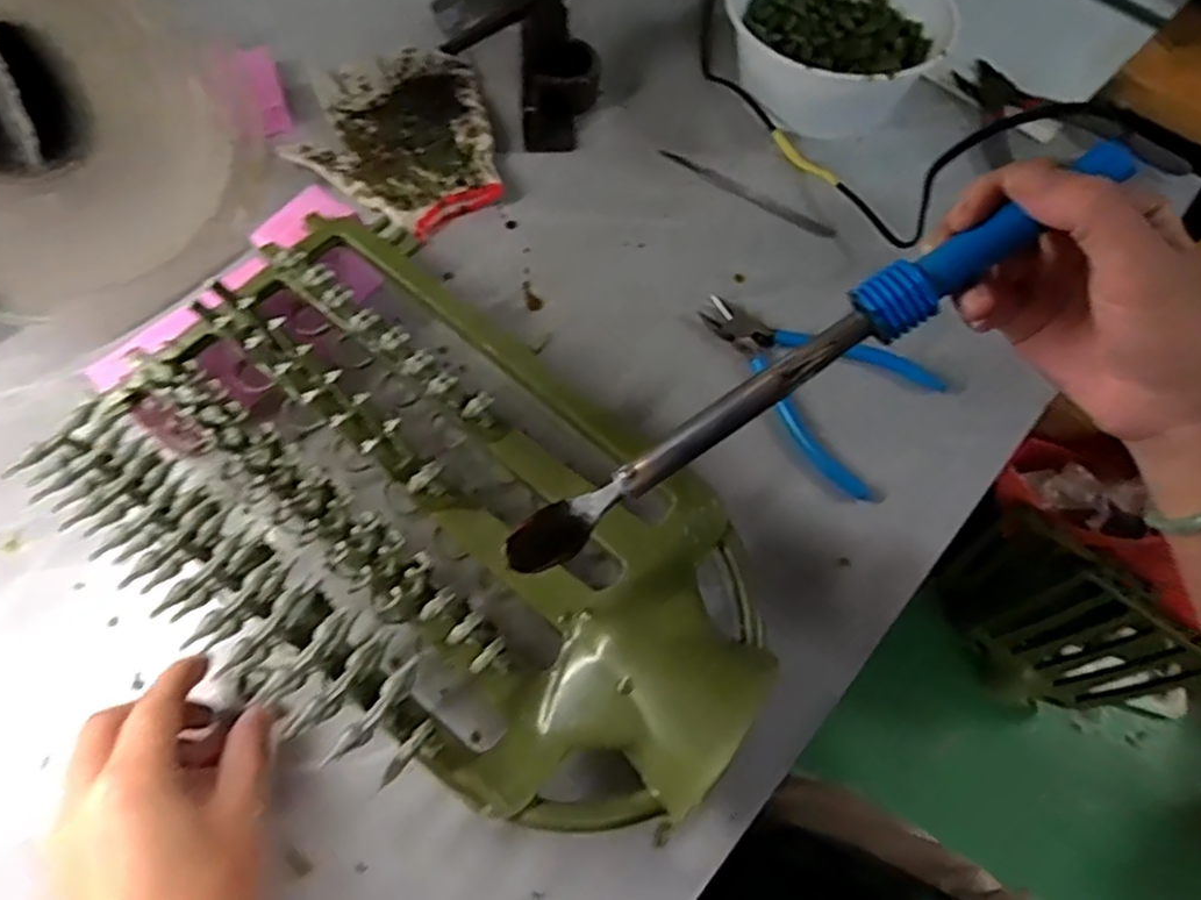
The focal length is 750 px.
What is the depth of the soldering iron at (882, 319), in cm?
30.1
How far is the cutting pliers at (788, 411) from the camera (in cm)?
46.3
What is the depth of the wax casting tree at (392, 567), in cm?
34.7
